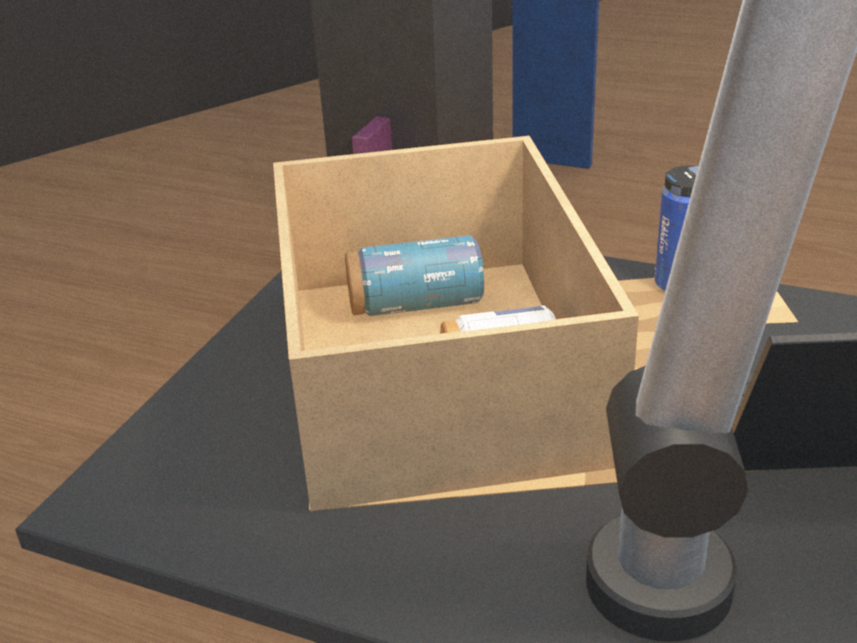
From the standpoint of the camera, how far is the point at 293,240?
1249 millimetres

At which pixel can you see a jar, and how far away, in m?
(415,276), 1.185 m

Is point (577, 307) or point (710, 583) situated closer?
point (710, 583)

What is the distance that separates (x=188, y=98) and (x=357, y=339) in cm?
294.9

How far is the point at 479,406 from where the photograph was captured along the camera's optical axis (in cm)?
92.8

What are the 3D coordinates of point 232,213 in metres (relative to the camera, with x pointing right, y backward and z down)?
(-0.601, -3.221, -0.330)

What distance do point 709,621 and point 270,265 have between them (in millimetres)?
2260

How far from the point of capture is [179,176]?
136.65 inches

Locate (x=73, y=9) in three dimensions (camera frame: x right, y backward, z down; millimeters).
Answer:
(-1190, -3518, -1044)

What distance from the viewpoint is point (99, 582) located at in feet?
6.44

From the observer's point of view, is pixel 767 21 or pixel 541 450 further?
pixel 541 450

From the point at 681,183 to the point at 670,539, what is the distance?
0.50 meters

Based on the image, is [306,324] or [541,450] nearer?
[541,450]

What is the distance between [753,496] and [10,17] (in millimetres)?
3175

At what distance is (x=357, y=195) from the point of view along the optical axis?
1.23m

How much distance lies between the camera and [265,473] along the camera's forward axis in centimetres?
101.2

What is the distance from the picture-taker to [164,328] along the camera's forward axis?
2.69 m

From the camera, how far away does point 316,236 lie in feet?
4.10
